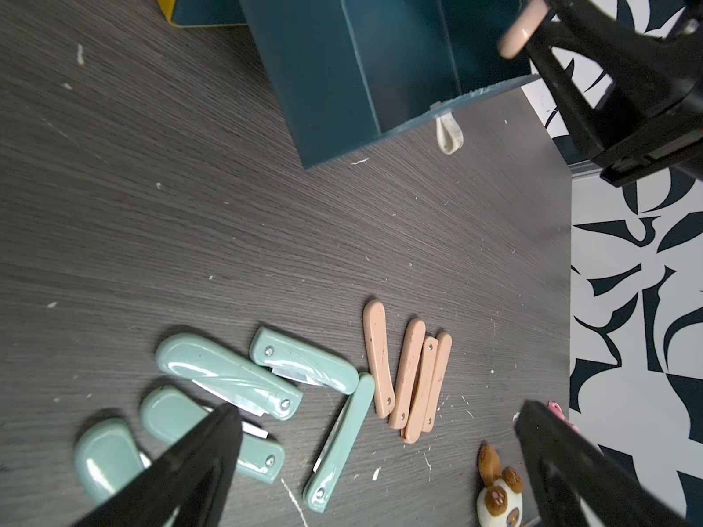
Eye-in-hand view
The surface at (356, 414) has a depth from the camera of 0.254 m.
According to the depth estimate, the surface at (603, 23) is 0.113 m from the camera.
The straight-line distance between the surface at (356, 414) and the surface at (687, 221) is 0.840 m.
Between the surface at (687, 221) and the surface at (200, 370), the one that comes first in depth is the surface at (200, 370).
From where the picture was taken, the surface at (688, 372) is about 0.548 m away.
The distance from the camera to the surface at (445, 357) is 0.336 m.
